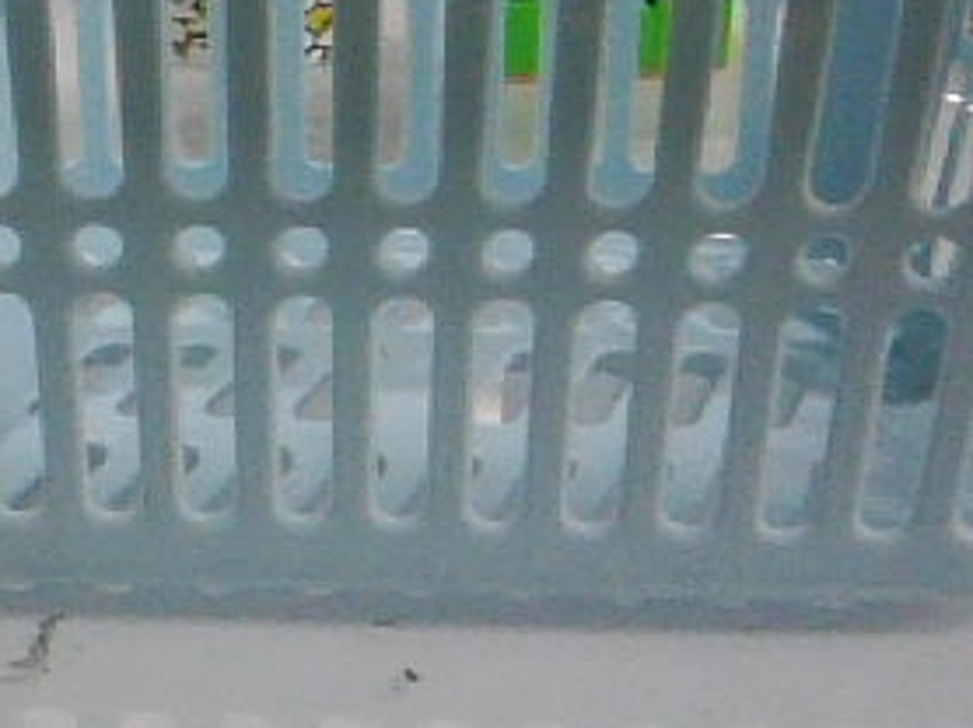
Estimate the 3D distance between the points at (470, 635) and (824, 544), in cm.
7.4
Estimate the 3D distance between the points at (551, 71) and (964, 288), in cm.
9.0
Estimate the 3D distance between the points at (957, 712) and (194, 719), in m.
0.149
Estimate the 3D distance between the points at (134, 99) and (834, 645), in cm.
18.4
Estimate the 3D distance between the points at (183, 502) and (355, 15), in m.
0.111
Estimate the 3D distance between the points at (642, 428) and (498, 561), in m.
0.042
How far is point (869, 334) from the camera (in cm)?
32.1
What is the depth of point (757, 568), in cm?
34.7
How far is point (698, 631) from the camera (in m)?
0.357
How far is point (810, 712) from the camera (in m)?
0.336
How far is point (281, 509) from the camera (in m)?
0.347
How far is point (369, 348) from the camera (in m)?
0.327
